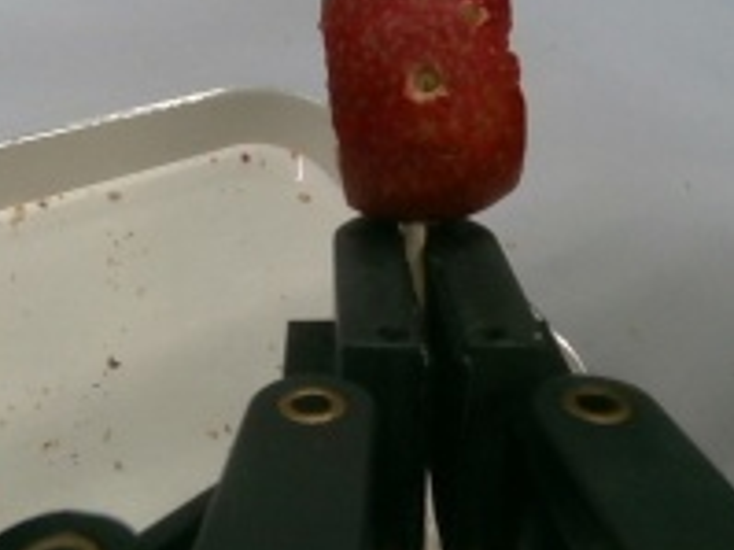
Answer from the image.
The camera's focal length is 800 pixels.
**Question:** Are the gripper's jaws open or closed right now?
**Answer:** Nearly closed

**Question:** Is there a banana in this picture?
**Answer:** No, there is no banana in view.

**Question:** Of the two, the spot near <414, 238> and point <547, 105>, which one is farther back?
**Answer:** point <547, 105>

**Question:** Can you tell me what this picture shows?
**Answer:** A black gripper points toward a red, speckled object that looks like a piece of fruit, with a pale tray dotted with small brown specks on the left and a plain grey surface around it.

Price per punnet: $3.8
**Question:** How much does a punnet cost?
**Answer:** $3.8

